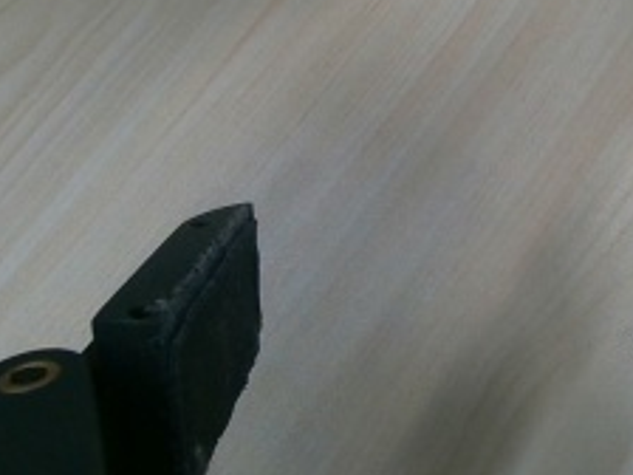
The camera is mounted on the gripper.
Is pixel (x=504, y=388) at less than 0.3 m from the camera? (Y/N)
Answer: Y
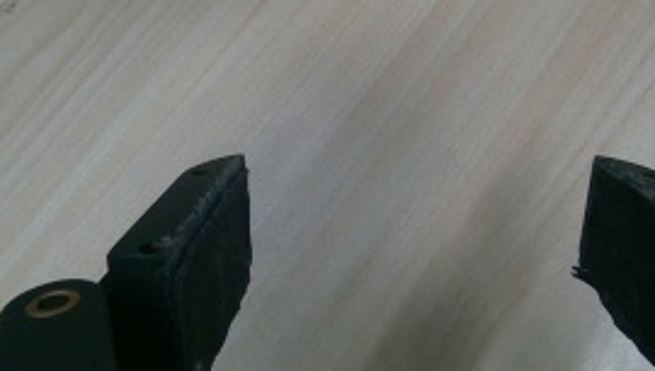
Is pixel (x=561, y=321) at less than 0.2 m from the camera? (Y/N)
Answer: Y
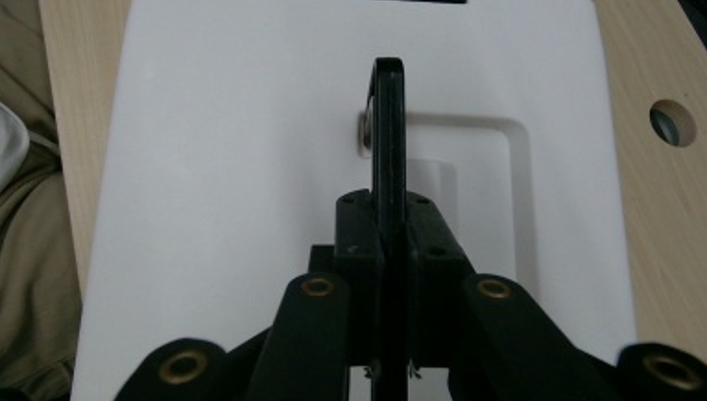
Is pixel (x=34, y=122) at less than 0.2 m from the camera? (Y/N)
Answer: N
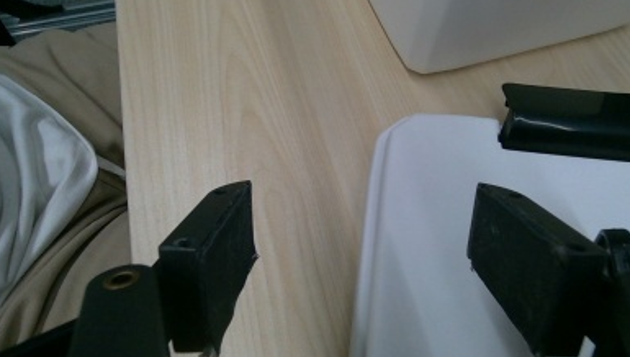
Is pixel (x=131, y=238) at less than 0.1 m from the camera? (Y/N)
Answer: N
